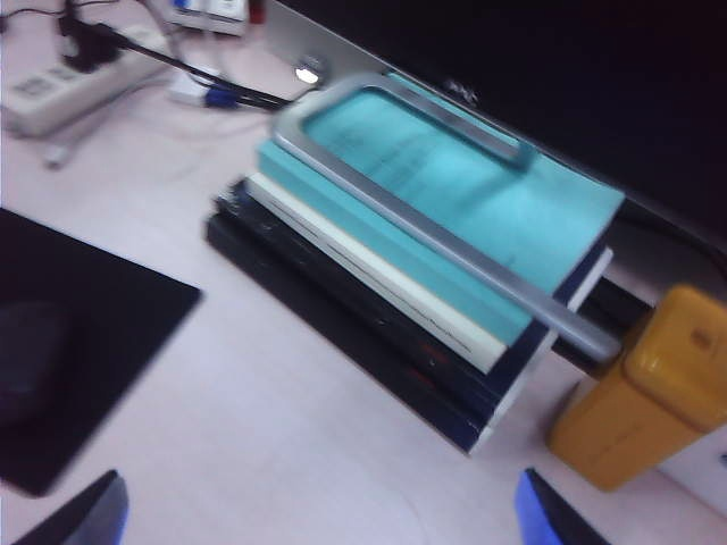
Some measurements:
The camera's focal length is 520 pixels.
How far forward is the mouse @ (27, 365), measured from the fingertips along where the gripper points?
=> Around 7.5 inches forward.
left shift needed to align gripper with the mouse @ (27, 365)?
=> yes
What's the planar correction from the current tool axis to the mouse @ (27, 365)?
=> The gripper should go 8.6 inches left and 5.8 inches down.
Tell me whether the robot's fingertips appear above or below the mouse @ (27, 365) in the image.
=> In the image, the robot's fingertips are below the mouse @ (27, 365).
